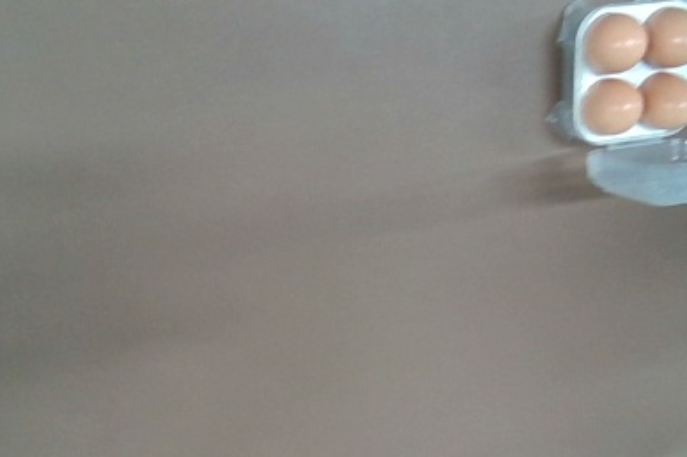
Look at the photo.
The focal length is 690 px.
In reality, the tan egg at (x=613, y=105) is 4 cm wide.
